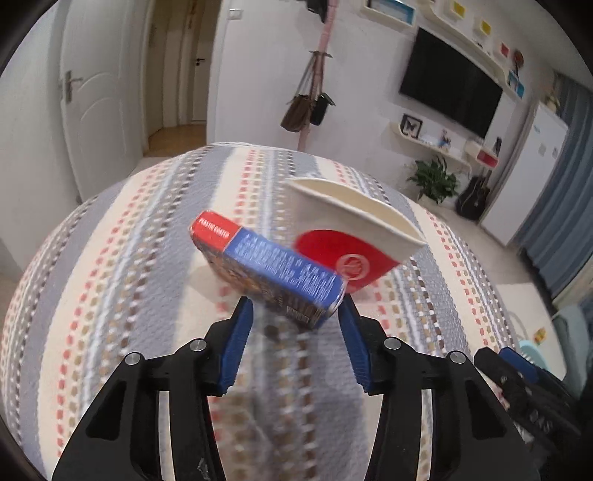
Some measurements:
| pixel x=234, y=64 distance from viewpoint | 1.134 metres |
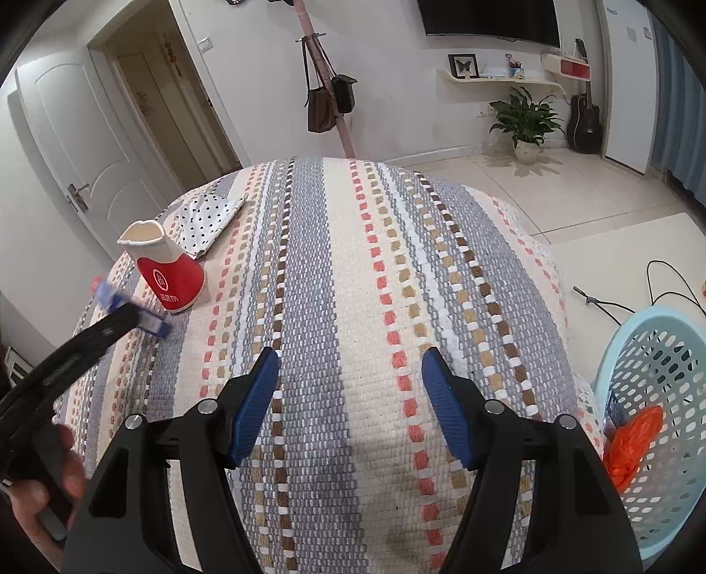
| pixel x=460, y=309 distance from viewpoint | 0.134 metres |
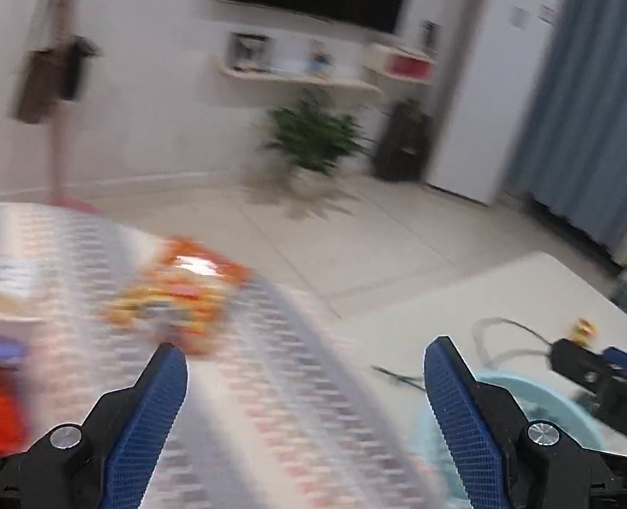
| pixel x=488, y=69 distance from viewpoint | 2.240 metres |
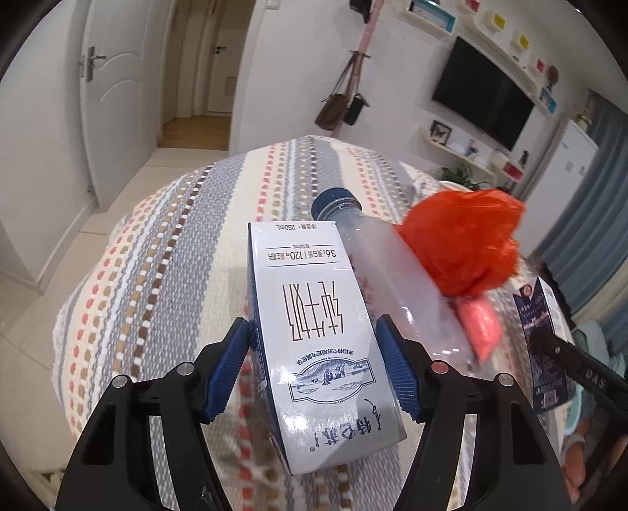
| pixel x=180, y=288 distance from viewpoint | 0.152 metres |
